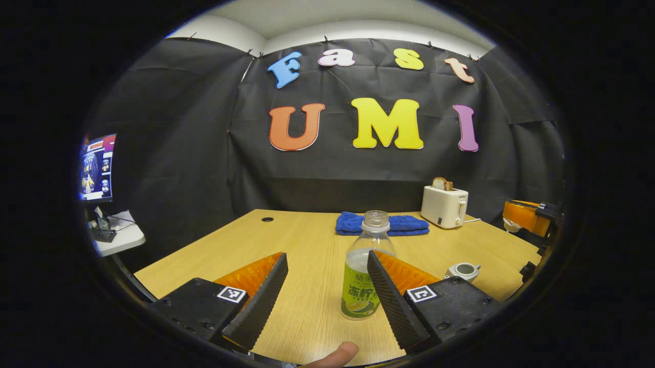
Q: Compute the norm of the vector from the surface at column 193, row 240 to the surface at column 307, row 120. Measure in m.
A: 0.857
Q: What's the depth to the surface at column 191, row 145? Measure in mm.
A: 552
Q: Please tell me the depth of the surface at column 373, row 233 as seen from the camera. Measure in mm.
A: 155
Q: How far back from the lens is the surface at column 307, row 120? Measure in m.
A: 0.691
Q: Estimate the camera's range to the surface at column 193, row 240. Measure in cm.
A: 54.9
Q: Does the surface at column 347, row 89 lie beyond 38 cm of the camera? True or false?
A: true
